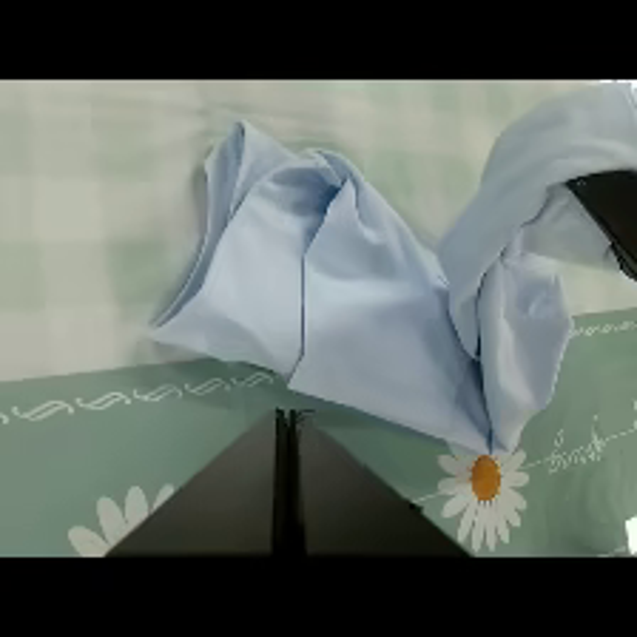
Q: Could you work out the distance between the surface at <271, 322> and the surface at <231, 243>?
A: As the crow flies, the surface at <271, 322> to the surface at <231, 243> is 6.1 centimeters.
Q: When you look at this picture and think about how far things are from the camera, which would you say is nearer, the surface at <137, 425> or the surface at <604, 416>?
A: Out of the surface at <137, 425> and the surface at <604, 416>, closest to the camera is the surface at <137, 425>.
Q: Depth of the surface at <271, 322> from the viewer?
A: Seen from the camera, the surface at <271, 322> lies at a depth of 47.1 centimeters.
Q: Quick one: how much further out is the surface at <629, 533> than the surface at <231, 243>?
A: Relative to the camera, the surface at <629, 533> is deeper than the surface at <231, 243> by 24.7 centimeters.
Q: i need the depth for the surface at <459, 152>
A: The distance between the lens and the surface at <459, 152> is 61.5 centimeters.
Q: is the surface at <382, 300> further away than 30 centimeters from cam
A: yep
